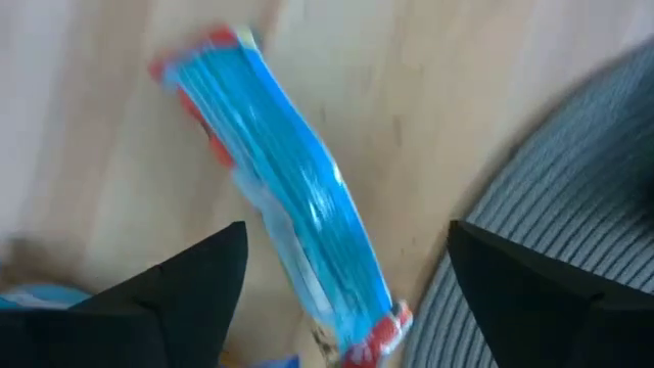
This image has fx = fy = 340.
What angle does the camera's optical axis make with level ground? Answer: 84 deg.
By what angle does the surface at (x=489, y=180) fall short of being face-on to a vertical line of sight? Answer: 0 deg.
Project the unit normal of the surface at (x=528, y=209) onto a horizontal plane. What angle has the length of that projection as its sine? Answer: 1 deg.
